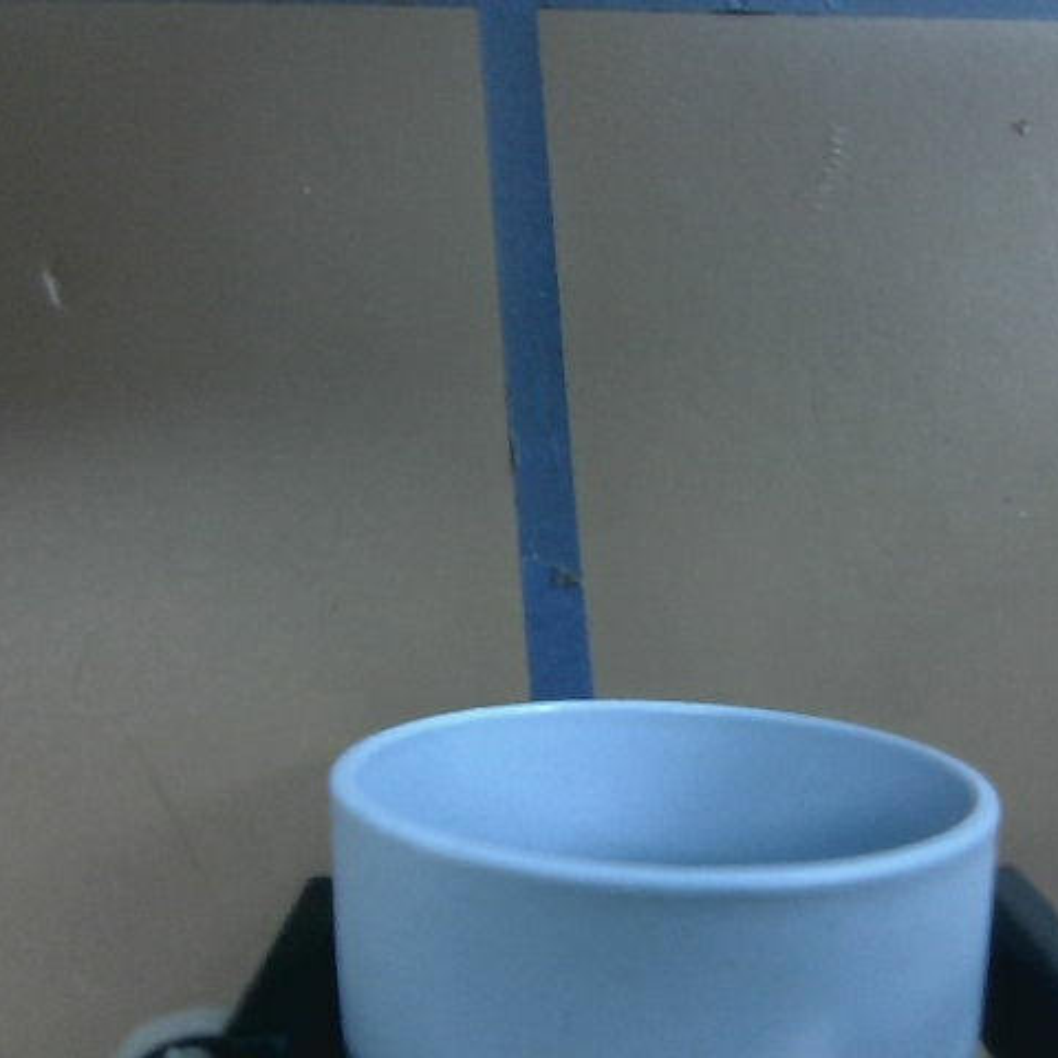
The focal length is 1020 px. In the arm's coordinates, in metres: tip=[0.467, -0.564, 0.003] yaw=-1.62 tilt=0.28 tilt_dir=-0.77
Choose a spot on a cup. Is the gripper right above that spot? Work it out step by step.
Cup: at (653, 929)
Spot straight below the gripper: (655, 900)
Error right in the picture ≈ -0.016 m
Error up in the picture ≈ 0.013 m (measured parallel to the ground, though from here the point appears below the landing spot)
Picture right, in the arm's axes = (cos(yaw), sin(yaw)) = (cos(-1.62), sin(-1.62)) = (-0.049, -0.999)
Picture up, in the arm's axes = (-sin(yaw), cos(yaw)) = (0.999, -0.049)
Move = error right × picture right + error up × picture up = -0.016 × (-0.049, -0.999) + 0.013 × (0.999, -0.049) = (0.014, 0.015) m
Goal = tip + move = (0.467, -0.564) + (0.014, 0.015) = (0.481, -0.549) m
Distance to move = √(0.014² + 0.015²) = 0.021 m
Lined up (within 0.02 m)? 0.021 ≥ 0.02, so no
